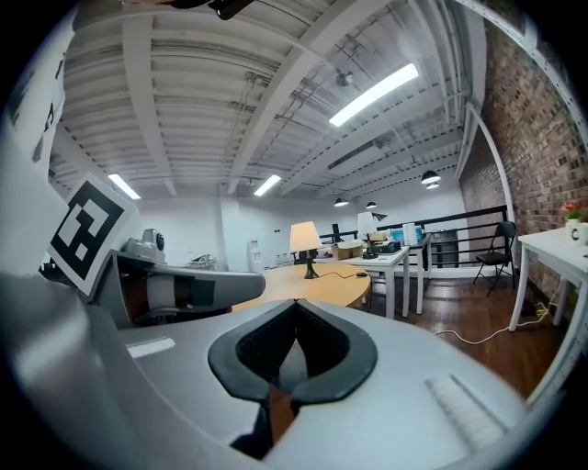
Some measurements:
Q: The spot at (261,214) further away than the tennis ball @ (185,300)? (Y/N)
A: Not in frame
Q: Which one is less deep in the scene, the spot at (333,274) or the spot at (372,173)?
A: The spot at (333,274)
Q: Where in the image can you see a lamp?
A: (305,238)
